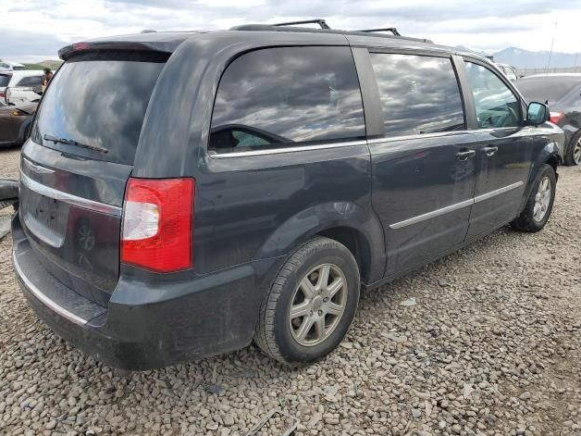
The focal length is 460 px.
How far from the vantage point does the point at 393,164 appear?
272cm

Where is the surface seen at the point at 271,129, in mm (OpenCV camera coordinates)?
(-90, -423, 2202)

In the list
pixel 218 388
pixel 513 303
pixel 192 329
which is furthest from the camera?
pixel 513 303

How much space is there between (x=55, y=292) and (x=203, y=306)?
808mm

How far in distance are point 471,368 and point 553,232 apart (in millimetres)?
2827

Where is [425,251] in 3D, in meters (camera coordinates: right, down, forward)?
(0.93, 0.23, 3.21)

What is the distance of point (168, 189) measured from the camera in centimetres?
185

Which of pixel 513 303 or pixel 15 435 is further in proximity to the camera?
pixel 513 303

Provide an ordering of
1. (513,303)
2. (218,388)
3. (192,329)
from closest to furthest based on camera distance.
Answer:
(192,329), (218,388), (513,303)

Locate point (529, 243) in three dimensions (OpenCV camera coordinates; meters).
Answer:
(2.30, 0.25, 4.45)

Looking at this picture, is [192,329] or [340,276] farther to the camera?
[340,276]

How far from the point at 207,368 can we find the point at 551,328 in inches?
86.7

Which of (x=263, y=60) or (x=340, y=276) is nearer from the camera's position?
(x=263, y=60)

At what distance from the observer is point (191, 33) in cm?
217

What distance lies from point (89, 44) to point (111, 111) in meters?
0.54

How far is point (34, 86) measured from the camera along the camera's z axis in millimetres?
14004

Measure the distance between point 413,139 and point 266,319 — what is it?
1.46 meters

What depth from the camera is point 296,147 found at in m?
2.28

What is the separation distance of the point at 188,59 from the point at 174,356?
1.29 m

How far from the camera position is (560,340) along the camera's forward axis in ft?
9.42

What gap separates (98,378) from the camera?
98.9 inches

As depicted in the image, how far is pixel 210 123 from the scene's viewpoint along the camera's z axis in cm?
197

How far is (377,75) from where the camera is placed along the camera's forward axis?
2.73 metres
